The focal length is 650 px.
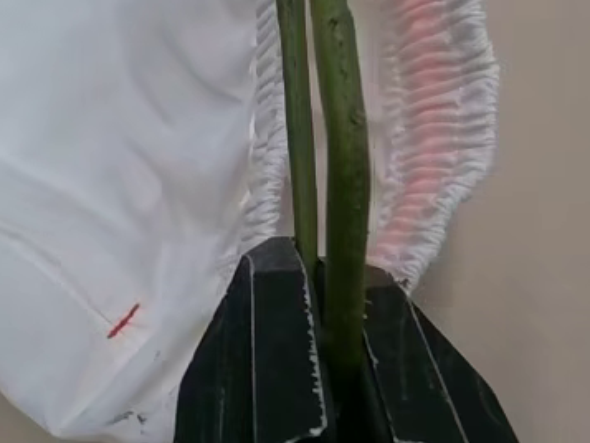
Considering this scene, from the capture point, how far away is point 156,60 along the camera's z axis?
0.19 meters

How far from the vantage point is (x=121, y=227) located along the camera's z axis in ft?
0.55

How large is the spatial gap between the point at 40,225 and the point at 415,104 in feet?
0.33

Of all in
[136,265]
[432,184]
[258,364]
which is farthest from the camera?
[136,265]

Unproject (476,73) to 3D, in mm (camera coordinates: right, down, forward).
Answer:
(31, -25, 112)

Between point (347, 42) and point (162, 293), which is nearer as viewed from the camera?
point (347, 42)

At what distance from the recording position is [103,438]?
5.37 inches

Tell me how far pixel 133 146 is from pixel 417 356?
12.9 cm

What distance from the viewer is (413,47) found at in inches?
4.61

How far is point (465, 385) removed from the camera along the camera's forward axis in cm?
6.6

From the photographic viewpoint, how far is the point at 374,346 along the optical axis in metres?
0.07

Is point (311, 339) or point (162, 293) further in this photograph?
point (162, 293)

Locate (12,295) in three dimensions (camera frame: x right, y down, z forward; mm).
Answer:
(-67, 18, 152)

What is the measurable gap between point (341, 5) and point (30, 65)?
0.14 meters

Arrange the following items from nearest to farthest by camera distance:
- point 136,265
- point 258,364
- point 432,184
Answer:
1. point 258,364
2. point 432,184
3. point 136,265

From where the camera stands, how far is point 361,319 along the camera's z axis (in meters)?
0.07

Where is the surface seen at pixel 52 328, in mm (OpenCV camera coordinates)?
(-56, 25, 148)

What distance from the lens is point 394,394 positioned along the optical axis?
2.50 inches

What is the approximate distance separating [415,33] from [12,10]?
0.422 ft

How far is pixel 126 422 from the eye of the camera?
0.432 ft

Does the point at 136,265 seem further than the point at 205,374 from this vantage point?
Yes

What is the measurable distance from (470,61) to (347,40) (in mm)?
54
